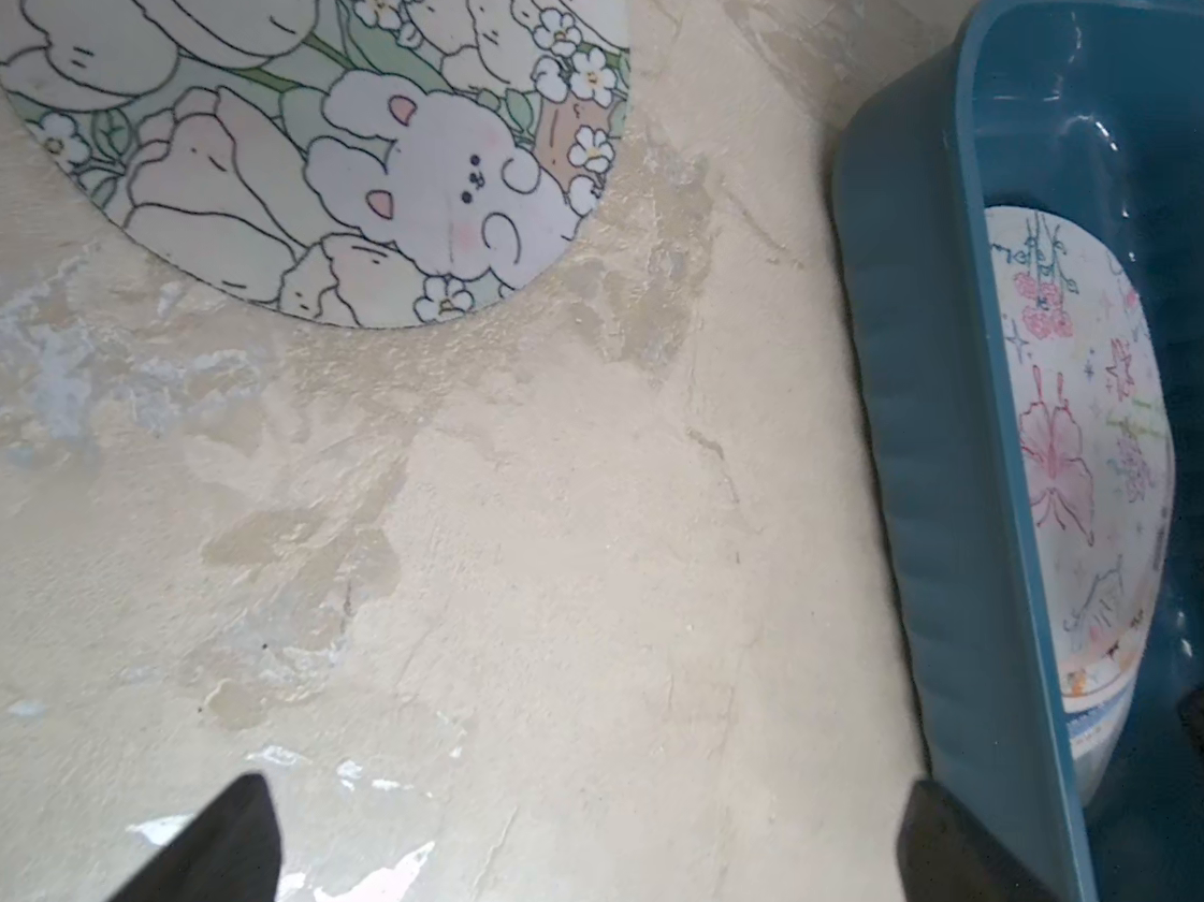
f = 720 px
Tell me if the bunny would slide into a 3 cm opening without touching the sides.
no
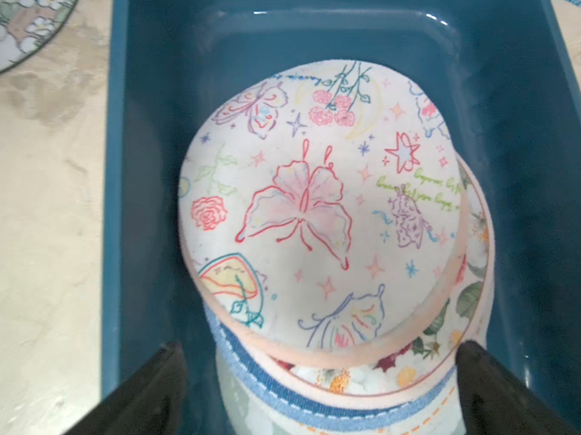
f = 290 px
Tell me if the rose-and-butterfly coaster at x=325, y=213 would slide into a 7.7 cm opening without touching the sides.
no
